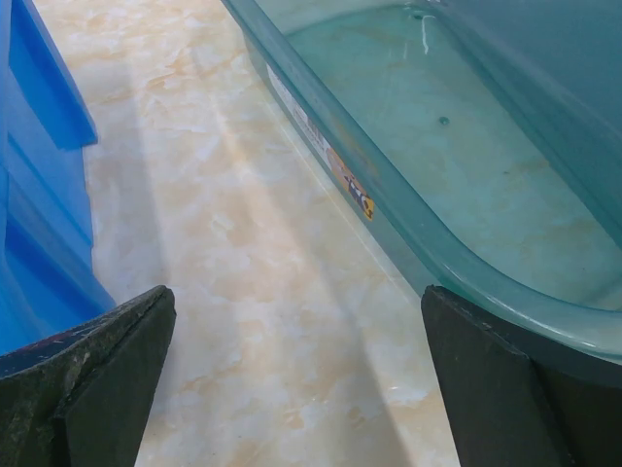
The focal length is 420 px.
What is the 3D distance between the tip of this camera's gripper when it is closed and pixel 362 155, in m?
0.06

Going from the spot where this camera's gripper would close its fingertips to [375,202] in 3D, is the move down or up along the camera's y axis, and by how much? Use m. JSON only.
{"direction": "up", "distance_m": 0.033}

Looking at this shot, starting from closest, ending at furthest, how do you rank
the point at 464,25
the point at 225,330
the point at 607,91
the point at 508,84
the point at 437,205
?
the point at 225,330
the point at 437,205
the point at 607,91
the point at 508,84
the point at 464,25

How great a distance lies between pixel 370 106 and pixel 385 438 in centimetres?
21.9

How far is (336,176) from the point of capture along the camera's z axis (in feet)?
0.80

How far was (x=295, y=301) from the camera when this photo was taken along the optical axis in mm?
222

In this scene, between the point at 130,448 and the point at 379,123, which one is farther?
the point at 379,123

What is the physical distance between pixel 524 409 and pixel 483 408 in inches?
0.80

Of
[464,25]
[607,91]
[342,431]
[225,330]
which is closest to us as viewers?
[342,431]

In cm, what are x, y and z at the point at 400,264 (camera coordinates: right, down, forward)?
(4.8, 1.6, 22.4)

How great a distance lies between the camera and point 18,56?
0.20 m

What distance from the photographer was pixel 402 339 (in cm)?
21.3

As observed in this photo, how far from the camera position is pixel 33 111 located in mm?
195

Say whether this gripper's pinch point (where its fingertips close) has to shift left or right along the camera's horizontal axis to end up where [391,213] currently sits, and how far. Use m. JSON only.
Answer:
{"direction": "right", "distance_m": 0.033}

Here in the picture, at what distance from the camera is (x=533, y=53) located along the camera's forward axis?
12.63 inches

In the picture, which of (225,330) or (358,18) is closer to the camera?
(225,330)

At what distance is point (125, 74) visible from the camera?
31.9 cm

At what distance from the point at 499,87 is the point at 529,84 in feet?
0.07

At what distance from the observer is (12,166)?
144mm

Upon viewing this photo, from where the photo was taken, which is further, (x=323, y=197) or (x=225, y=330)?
(x=323, y=197)

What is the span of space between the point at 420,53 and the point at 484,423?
0.31 meters

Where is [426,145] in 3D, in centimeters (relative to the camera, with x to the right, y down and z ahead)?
(7.9, -6.0, 28.7)

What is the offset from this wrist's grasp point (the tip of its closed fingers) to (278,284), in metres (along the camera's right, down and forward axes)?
(-0.014, 0.006, 0.078)

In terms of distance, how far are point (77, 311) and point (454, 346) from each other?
0.511 feet

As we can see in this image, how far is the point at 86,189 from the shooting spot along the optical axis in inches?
10.18

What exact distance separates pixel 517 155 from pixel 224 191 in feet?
0.65

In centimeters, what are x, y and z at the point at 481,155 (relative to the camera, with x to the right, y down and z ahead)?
(11.5, -5.3, 28.3)
